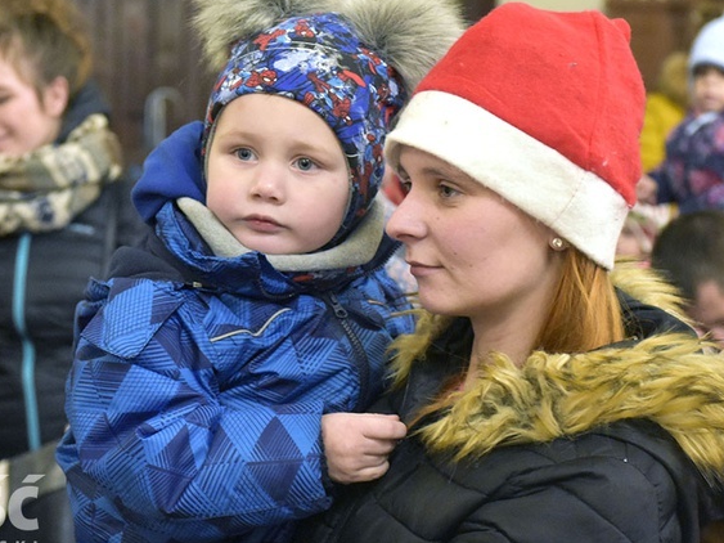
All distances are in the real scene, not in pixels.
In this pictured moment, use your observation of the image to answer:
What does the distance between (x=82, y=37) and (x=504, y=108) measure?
71.1 inches

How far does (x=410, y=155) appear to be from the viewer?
1.47 metres

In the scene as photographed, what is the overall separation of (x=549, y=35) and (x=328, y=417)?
21.4 inches

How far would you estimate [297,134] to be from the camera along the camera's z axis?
1.63 metres

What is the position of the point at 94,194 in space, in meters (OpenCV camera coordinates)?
(-0.63, -0.18, 2.75)

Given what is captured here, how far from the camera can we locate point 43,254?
2.68m

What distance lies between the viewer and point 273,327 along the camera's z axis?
1602 millimetres

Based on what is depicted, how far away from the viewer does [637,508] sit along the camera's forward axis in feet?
4.25

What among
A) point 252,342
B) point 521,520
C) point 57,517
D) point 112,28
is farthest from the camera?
point 112,28

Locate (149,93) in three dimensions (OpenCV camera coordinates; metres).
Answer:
(-1.20, -1.01, 6.64)

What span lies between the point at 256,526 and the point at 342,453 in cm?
20

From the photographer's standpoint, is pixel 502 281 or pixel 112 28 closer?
pixel 502 281

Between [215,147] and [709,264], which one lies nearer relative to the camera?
[215,147]

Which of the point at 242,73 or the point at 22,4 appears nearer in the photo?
the point at 242,73

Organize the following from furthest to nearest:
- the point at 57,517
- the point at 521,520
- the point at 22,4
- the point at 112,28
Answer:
the point at 112,28
the point at 22,4
the point at 57,517
the point at 521,520

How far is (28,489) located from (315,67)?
1.13 metres

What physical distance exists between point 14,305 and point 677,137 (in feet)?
9.89

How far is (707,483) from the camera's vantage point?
1382mm

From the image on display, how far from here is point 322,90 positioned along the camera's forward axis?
1633mm

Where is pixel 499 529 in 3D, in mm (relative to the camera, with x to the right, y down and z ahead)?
(152, 285, 1310)

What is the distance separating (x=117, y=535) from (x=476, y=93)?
30.5 inches

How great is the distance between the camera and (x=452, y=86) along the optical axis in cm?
144

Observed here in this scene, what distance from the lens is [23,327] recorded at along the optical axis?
262 cm
